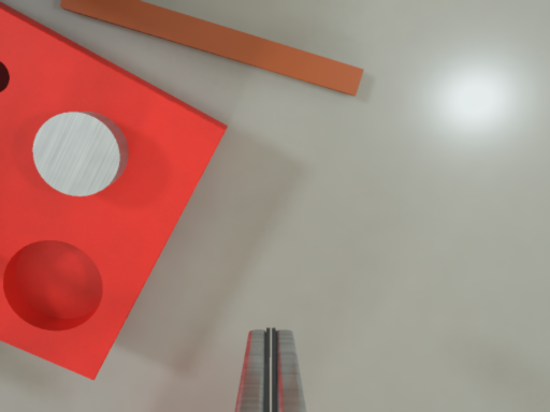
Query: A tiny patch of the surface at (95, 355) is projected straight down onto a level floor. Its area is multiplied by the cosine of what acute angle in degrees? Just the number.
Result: 0
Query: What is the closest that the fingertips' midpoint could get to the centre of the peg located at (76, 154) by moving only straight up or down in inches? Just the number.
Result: 4
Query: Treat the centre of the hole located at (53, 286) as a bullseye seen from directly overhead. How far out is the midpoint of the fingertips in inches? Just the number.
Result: 4
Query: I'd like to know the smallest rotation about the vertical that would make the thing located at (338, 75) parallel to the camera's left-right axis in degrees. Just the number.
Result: 16
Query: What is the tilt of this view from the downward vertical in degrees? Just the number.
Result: 13
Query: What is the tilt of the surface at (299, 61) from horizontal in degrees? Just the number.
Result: 0
